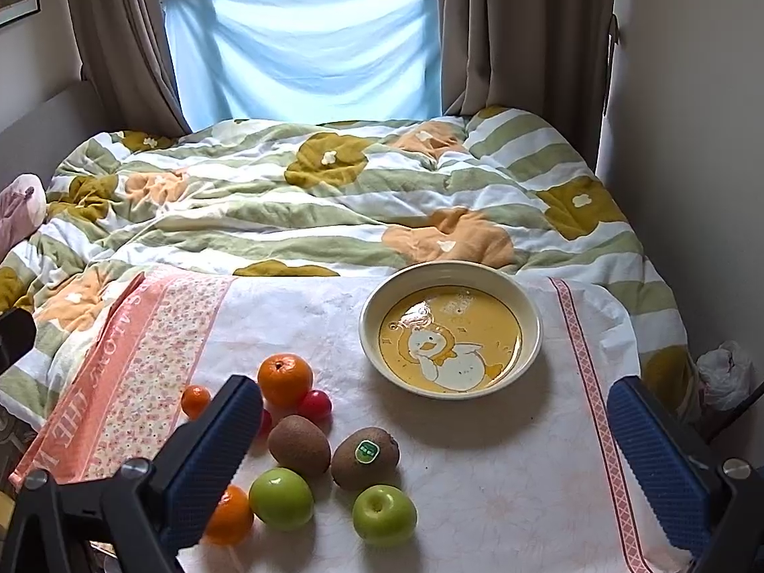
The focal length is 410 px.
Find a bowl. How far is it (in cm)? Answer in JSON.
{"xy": [463, 339], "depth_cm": 45.9}
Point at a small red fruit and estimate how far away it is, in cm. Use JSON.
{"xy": [314, 406], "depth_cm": 37.2}
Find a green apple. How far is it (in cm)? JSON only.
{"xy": [385, 515], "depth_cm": 27.0}
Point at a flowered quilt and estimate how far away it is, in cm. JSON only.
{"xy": [239, 197], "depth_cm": 101.1}
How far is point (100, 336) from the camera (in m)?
0.41
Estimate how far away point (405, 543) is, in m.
0.29
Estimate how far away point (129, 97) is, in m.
1.26
